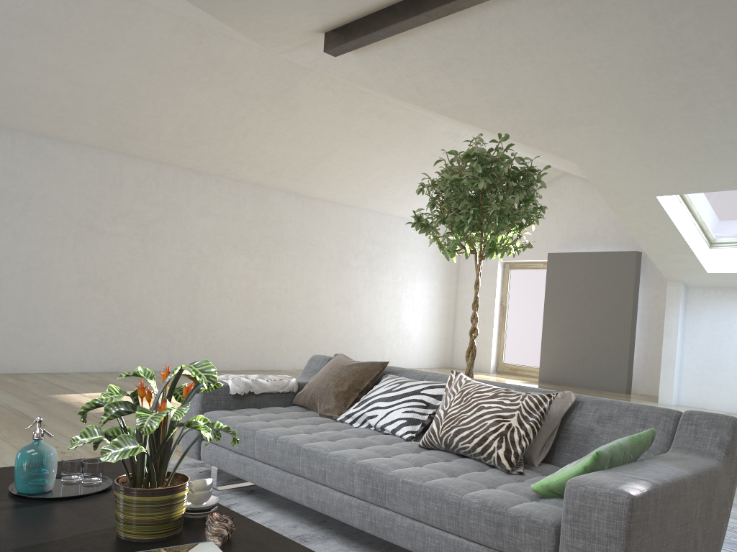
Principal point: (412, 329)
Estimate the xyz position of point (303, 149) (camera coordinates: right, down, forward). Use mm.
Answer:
(-1508, -2473, 8809)

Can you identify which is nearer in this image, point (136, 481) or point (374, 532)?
point (136, 481)

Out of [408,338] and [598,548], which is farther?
[408,338]

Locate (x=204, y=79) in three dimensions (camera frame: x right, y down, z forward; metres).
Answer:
(-2.29, -2.75, 7.04)

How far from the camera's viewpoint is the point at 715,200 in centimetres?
743

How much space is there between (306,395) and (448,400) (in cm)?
113

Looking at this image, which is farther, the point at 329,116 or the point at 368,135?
the point at 368,135

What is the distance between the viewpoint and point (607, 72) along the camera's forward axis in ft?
18.2

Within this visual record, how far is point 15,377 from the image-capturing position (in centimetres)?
700

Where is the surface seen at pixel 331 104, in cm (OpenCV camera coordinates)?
(-101, -279, 794)

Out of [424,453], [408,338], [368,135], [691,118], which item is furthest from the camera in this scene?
[408,338]

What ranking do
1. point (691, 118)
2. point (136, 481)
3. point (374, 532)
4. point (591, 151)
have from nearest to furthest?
1. point (136, 481)
2. point (374, 532)
3. point (691, 118)
4. point (591, 151)

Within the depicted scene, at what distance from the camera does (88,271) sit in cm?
787

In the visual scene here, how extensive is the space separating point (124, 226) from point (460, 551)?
746 cm

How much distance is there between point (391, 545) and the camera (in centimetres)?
267

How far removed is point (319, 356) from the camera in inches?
156

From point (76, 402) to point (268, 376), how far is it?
9.72ft

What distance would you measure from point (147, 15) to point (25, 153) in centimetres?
250

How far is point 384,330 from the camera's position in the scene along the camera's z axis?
11.5m

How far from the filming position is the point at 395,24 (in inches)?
217

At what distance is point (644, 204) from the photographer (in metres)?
7.29

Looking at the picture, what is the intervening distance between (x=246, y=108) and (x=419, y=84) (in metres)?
2.37

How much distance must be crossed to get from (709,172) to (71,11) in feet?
20.4
